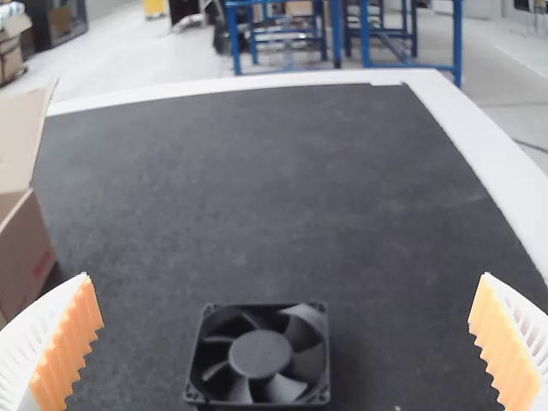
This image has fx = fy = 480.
Q: For the log: distance between pixel (473, 174) and pixel (356, 221)?
a. 14 cm
b. 20 cm
c. 10 cm
A: b
Q: Can you tell how much farther the camera is from pixel (356, 221) than from pixel (212, 347)?
a. 17 cm
b. 35 cm
c. 8 cm
d. 73 cm
A: a
Q: farther from camera: pixel (473, 174) than pixel (431, 387)?
a. No
b. Yes
A: b
